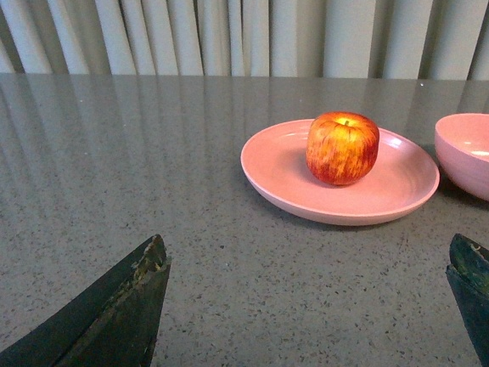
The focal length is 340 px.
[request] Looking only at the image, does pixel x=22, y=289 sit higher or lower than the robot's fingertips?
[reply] lower
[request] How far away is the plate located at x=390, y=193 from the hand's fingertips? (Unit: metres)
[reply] 0.249
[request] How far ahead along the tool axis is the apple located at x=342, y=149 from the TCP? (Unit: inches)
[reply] 7.5
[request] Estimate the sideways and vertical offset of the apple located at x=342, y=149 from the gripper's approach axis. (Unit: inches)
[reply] 2.1 right, 2.6 down
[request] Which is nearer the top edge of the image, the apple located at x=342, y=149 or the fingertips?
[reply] the apple located at x=342, y=149
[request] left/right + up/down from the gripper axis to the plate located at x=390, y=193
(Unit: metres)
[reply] 0.107 right, 0.115 down
